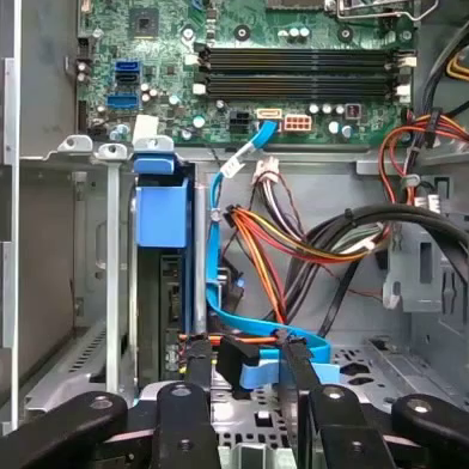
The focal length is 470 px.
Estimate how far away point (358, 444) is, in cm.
8.5
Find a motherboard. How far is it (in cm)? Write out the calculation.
Location: (214, 32)
Edge pixels: (78, 20), (414, 20)
Span in the image = 414 - 78 = 336 px
Actual span ≈ 24.5 cm
Distance = focal length · actual span / span in the image = 470 · 24.5 / 336 = 34.3 cm
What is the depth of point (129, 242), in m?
0.214
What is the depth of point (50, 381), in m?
0.238
